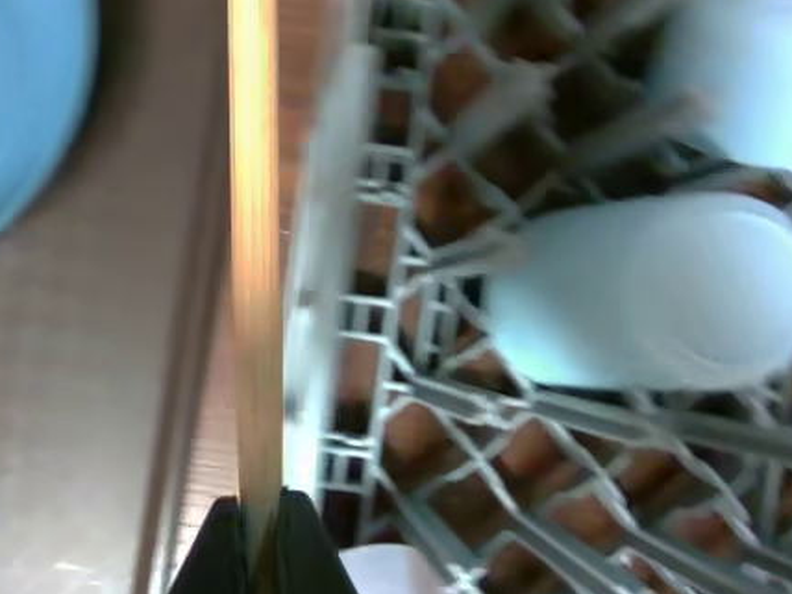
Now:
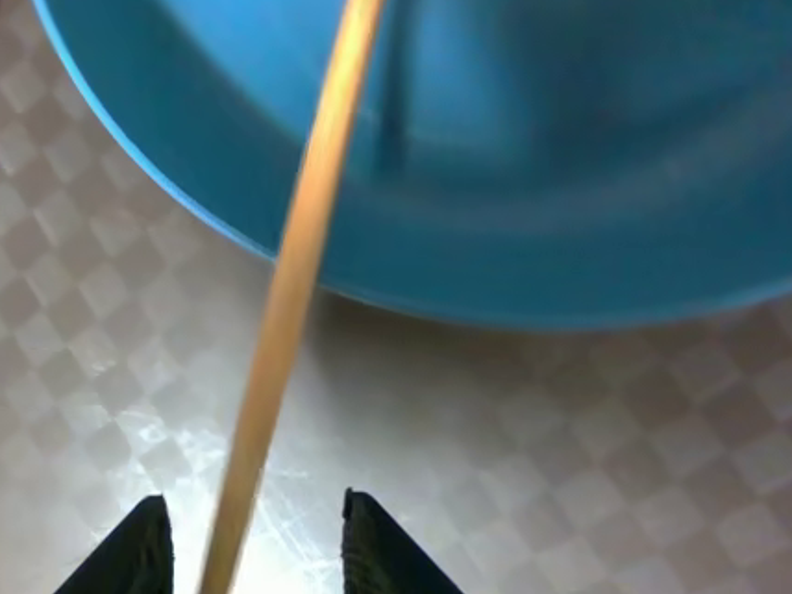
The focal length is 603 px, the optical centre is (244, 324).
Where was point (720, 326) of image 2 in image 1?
[25, 292]
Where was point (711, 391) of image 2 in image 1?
[23, 325]
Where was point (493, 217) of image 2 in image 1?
out of view
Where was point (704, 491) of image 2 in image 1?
[23, 376]
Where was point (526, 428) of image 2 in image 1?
out of view
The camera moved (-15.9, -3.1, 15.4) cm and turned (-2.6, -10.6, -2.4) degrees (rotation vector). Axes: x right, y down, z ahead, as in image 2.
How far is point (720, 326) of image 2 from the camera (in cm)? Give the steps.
Same point in image 1: (25, 292)
Lens distortion: small
With the camera's turn undone = (25, 292) rotated by (2.6, 10.6, 2.4) degrees = (146, 260)
Shift in x = 146 - 720 = -574 px
Pixels from centre = 146 - 244 = -98 px
Depth = (focal length × move right - pixels from centre × move ahead) / shift = (603 × (-15.9) - (-98) × 15.4) / (-574) = (-9587.7 - (-1509.2)) / (-574) = -8078.5 / (-574) = 14.1 cm
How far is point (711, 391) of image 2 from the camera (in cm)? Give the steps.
Same point in image 1: (23, 325)
Lens distortion: small
With the camera's turn undone = (23, 325) rotated by (2.6, 10.6, 2.4) degrees = (143, 292)
Shift in x = 143 - 711 = -568 px
Pixels from centre = 143 - 244 = -101 px
Depth = (focal length × move right - pixels from centre × move ahead) / shift = (603 × (-15.9) - (-101) × 15.4) / (-568) = (-9587.7 - (-1555.4)) / (-568) = -8032.3 / (-568) = 14.1 cm
